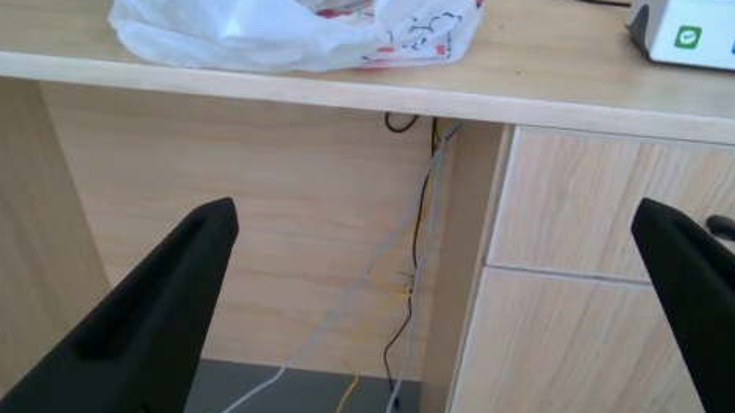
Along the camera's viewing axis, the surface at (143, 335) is 0.085 m out.
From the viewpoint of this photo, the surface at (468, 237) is 0.500 m away.
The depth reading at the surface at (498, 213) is 0.388 m.
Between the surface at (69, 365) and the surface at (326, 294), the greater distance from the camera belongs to the surface at (326, 294).
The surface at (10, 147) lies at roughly 0.869 m from the camera.
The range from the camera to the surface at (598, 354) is 0.463 m.
